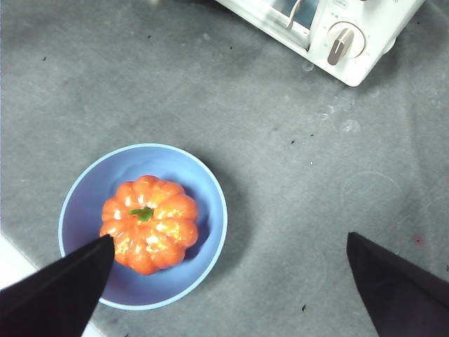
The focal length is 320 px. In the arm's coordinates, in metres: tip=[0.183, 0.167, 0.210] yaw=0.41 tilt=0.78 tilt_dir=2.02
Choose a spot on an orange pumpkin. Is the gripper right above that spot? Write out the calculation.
Orange pumpkin: pixel (150, 217)
Spot straight below the gripper: (235, 279)
Offset right in the image: about -0.069 m
Offset up in the image: about 0.043 m
Image right, in the arm's axes = (cos(yaw), sin(yaw)) = (cos(0.41), sin(0.41)) = (0.917, 0.399)
Image up, in the arm's axes = (-sin(yaw), cos(yaw)) = (-0.399, 0.917)
Move = offset right * image right + offset up * image up = -0.069 * (0.917, 0.399) + 0.043 * (-0.399, 0.917) = (-0.080, 0.012) m
Goal = tip + move = (0.183, 0.167) + (-0.080, 0.012) = (0.103, 0.179) m
Distance to move = sqrt((-0.080)^2 + 0.012^2) = 0.081 m
Lined up (within 0.02 m)? 0.081 >= 0.02, so no
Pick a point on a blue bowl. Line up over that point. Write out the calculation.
Blue bowl: pixel (130, 291)
Spot straight below the gripper: (235, 279)
Offset right in the image: about -0.086 m
Offset up in the image: about -0.012 m
Image right, in the arm's axes = (cos(yaw), sin(yaw)) = (cos(0.41), sin(0.41)) = (0.917, 0.399)
Image up, in the arm's axes = (-sin(yaw), cos(yaw)) = (-0.399, 0.917)
Move = offset right * image right + offset up * image up = -0.086 * (0.917, 0.399) + (-0.012) * (-0.399, 0.917) = (-0.074, -0.045) m
Goal = tip + move = (0.183, 0.167) + (-0.074, -0.045) = (0.109, 0.122) m
Distance to move = sqrt((-0.074)^2 + (-0.045)^2) = 0.087 m
Lined up already (within 0.02 m)? 0.087 >= 0.02, so no
